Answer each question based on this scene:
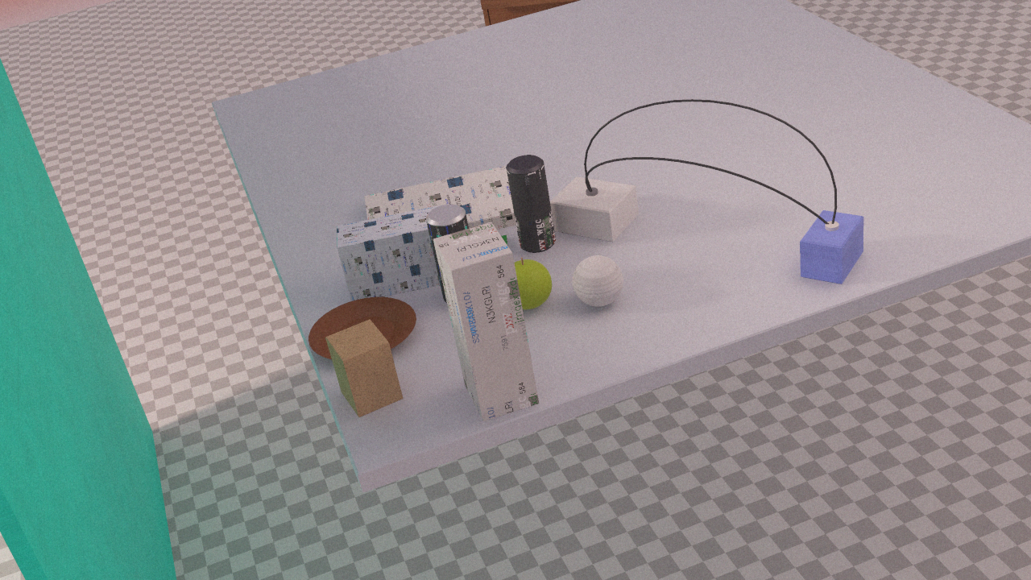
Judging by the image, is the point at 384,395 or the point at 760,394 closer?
the point at 384,395

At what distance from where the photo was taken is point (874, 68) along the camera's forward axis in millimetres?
2053

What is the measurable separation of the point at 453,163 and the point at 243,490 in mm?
925

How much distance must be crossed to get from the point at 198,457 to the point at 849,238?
1616 mm

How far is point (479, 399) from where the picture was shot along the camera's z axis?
138.4 centimetres

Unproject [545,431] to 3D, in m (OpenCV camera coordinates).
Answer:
(0.063, 0.296, 2.497)

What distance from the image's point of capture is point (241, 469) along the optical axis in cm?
254.4

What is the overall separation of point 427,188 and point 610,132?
33.8cm

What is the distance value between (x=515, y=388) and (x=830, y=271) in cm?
44.6

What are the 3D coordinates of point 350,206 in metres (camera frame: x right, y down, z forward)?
(-0.264, -0.134, 1.913)

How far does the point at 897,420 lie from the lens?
7.753 ft

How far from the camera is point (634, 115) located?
203.8cm

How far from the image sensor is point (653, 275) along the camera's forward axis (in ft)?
5.282

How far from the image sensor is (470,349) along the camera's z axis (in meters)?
1.346

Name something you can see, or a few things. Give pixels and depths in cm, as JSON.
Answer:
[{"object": "box", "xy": [487, 320], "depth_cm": 133.4}]

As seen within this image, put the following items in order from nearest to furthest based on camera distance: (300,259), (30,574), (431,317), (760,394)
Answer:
(30,574), (431,317), (300,259), (760,394)

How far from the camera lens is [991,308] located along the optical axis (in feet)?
8.597

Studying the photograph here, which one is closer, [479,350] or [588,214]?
[479,350]
